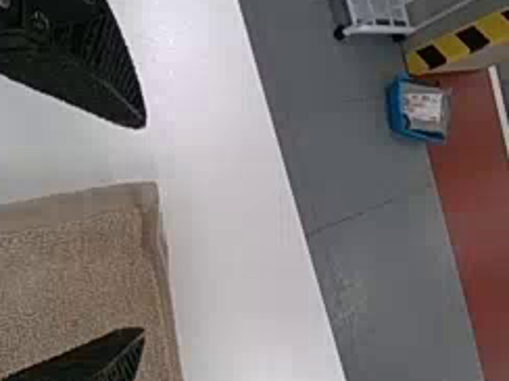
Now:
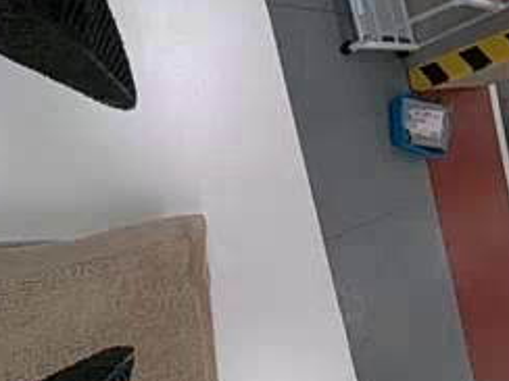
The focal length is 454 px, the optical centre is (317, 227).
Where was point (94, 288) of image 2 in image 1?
[32, 259]
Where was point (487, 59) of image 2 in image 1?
[484, 39]
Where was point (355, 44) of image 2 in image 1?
[349, 29]
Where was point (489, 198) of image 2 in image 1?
[492, 182]
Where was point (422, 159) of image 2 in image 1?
[422, 144]
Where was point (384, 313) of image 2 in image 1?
[387, 301]
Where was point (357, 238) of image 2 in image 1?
[357, 225]
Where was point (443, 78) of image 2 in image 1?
[440, 60]
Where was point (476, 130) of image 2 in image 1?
[477, 113]
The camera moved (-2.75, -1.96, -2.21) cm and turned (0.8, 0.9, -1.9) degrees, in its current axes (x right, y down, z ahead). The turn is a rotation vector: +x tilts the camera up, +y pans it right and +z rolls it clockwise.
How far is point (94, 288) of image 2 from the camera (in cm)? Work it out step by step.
Same point in image 1: (32, 259)
Lens distortion: small
Without the rotation = (32, 259) rotated by (-0.8, -0.9, 1.9) degrees = (21, 256)
Shift in x = 21 - 94 = -73 px
Pixels from centre = 21 - 317 = -296 px
Depth = (focal length × move right - pixels from centre × move ahead) / shift = (454 × (-2.75) - (-296) × (-2.21)) / (-73) = (-1248.5 - 654.16) / (-73) = -1902.66 / (-73) = 26.1 cm
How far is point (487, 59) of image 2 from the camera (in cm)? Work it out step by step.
Same point in image 1: (484, 39)
Lens distortion: small
Without the rotation = (484, 39) rotated by (-0.8, -0.9, 1.9) degrees = (481, 53)
Shift in x = 481 - 487 = -6 px, too small to triangulate
Depth by eye ≈ 177.9 cm
